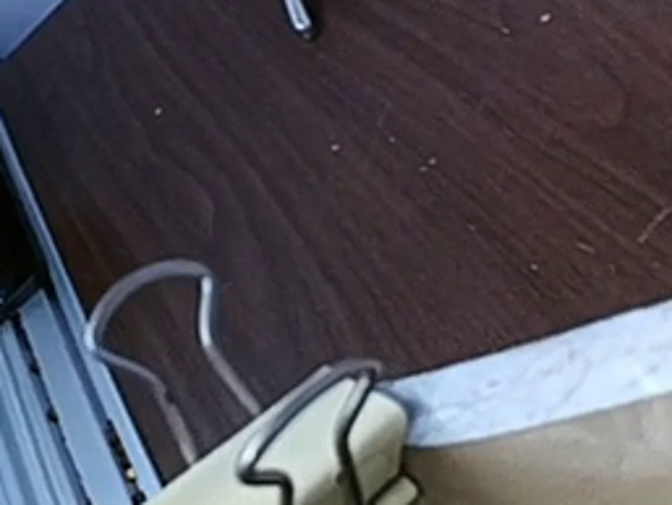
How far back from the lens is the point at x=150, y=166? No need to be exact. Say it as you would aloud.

Fifty-two centimetres.

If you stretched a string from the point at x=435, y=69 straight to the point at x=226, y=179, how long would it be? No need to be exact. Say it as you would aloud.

Thirteen centimetres.

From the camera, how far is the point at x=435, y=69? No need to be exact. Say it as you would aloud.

Forty-four centimetres.

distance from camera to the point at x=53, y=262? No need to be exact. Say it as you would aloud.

Fifty-two centimetres.

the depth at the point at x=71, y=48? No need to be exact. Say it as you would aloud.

Sixty-three centimetres.

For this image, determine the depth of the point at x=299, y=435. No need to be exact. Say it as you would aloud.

Ten centimetres.

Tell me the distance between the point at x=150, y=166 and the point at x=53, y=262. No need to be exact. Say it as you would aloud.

Eight centimetres.

